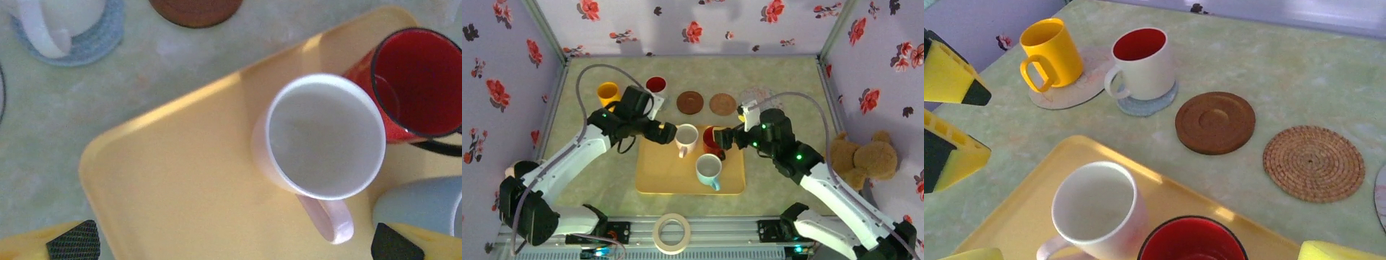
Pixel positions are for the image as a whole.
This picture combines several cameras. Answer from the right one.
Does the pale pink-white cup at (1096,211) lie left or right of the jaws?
left
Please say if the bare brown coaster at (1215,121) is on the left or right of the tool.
right
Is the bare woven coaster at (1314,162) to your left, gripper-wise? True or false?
false
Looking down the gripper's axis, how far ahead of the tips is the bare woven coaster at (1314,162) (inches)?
9.3
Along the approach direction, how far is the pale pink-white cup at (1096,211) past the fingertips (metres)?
0.197
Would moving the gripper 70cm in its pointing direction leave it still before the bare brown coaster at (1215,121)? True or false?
false
